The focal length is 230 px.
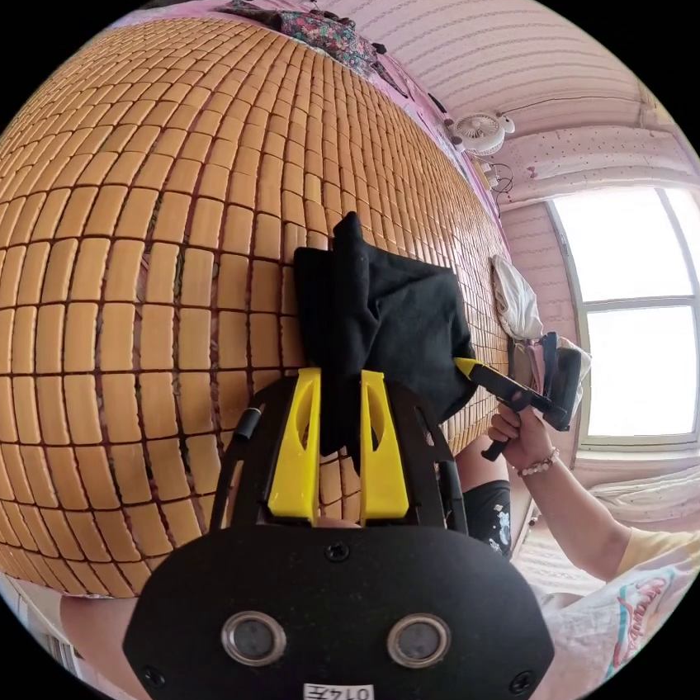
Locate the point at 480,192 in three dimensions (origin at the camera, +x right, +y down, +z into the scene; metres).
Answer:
(0.582, -0.718, 0.819)

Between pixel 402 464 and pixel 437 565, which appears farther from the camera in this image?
pixel 402 464

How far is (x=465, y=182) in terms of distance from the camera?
2.178 feet

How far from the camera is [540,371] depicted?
62.8 centimetres

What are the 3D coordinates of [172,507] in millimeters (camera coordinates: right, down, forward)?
(-109, 93, 94)

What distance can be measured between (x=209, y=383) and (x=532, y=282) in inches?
74.08

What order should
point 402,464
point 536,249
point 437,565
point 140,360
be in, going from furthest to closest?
point 536,249 > point 140,360 > point 402,464 > point 437,565

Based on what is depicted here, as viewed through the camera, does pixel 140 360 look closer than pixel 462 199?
Yes

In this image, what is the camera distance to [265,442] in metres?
0.076

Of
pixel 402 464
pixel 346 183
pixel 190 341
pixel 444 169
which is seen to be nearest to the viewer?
pixel 402 464

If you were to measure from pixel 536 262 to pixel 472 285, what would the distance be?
141.1 centimetres

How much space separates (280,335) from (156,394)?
91 mm

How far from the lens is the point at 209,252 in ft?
0.426

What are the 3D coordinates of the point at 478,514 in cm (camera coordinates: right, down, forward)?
(24.8, 30.7, 33.1)

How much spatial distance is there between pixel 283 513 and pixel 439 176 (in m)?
0.677

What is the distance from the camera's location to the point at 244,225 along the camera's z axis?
0.484 ft

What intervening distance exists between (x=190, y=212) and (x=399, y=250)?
245 millimetres

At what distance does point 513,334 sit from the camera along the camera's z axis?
0.675 metres

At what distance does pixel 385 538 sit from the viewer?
45 mm

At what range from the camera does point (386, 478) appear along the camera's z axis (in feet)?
0.220

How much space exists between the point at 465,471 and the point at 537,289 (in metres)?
1.546

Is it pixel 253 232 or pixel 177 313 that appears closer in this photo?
pixel 177 313

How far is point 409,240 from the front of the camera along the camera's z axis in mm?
310
